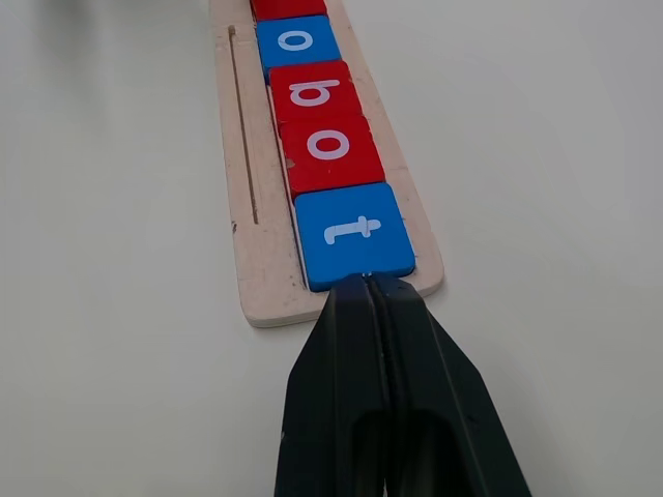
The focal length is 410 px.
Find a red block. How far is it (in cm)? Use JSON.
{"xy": [329, 152], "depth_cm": 14.5}
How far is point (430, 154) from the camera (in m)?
0.160
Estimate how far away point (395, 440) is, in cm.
6.1
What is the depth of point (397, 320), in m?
0.070
